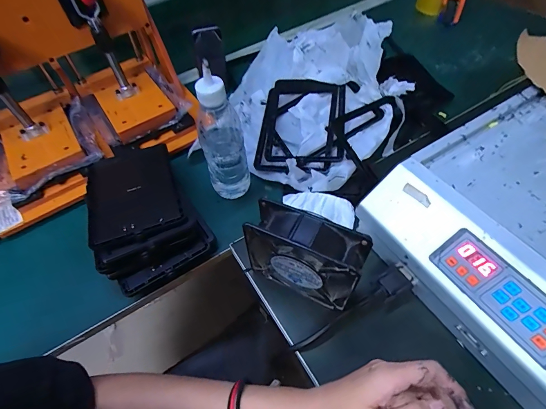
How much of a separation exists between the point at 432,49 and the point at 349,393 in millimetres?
688

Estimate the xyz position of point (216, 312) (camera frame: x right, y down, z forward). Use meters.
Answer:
(-0.216, 0.407, 1.176)

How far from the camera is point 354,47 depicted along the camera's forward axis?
19.58 inches

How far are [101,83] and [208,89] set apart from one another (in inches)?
14.20

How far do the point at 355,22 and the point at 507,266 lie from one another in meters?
0.39

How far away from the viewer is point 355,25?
0.47 m

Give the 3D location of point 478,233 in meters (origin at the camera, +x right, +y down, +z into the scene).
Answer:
(0.184, 0.026, 0.291)

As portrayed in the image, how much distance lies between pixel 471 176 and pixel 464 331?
0.16m

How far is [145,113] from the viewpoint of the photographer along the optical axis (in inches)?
20.01

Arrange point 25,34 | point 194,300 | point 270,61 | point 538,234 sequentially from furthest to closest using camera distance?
point 194,300 → point 270,61 → point 25,34 → point 538,234

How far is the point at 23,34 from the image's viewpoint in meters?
0.44

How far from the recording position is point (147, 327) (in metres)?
1.12

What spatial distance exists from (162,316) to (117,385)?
0.90 m

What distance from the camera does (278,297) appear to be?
1.301 ft

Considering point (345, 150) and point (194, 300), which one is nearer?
point (345, 150)

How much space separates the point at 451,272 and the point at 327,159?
23.2 cm

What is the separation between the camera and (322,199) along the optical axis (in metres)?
0.44

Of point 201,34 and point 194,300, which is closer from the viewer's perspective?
point 201,34

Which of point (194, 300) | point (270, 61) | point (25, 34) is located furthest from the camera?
point (194, 300)

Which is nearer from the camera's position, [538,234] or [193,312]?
[538,234]

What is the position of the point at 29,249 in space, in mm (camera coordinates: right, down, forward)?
(-380, 70, 469)

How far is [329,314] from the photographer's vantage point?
15.00 inches

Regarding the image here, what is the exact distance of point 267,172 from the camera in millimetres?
494
